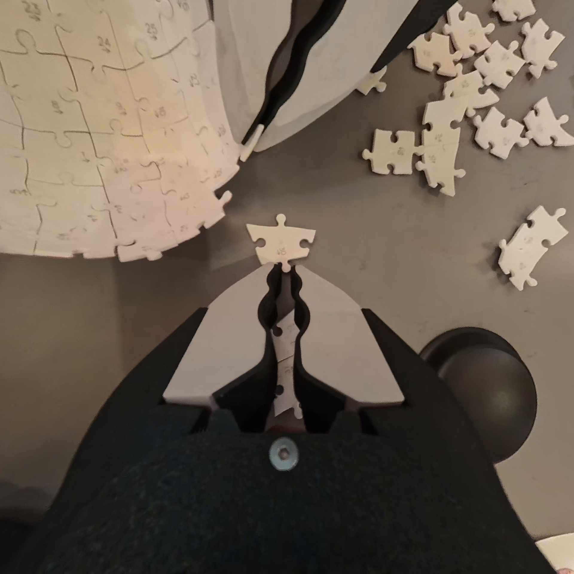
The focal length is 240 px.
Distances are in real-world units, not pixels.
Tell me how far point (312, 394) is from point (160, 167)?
5.36 inches

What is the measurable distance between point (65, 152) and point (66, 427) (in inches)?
5.50

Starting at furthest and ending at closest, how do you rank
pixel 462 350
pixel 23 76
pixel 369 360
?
pixel 462 350 → pixel 23 76 → pixel 369 360

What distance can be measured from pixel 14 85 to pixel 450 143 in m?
0.230

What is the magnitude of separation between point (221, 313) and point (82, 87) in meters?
0.127

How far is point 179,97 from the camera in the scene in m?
0.121

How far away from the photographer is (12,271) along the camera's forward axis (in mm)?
126

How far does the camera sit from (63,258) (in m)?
0.129

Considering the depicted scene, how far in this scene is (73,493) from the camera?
4.6cm

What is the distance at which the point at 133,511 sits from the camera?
4.1 cm

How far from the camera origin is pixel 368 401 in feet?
0.206

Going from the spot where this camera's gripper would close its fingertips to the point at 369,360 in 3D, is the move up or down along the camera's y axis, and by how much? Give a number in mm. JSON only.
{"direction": "down", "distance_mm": 33}

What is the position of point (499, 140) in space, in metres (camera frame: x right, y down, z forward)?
(0.145, -0.100, 0.164)

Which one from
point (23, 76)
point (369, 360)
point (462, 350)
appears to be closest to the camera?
point (369, 360)

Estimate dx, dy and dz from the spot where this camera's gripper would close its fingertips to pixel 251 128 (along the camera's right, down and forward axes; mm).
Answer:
(-14, -57, -41)

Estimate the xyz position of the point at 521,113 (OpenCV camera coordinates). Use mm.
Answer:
(165, -122, 170)

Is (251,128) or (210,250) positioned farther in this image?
(210,250)

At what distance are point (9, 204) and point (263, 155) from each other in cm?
11.8

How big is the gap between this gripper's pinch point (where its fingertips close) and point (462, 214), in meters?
0.127

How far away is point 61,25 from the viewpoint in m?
0.100

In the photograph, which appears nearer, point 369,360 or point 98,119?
point 369,360

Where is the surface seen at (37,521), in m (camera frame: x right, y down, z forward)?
(-0.130, 0.122, 0.125)

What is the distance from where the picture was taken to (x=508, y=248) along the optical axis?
0.163 meters

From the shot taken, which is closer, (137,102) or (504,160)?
(137,102)

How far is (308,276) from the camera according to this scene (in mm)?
113

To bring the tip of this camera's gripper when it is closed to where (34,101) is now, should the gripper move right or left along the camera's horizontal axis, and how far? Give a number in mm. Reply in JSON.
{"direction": "left", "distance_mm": 110}

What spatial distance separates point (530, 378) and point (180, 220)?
0.754 feet
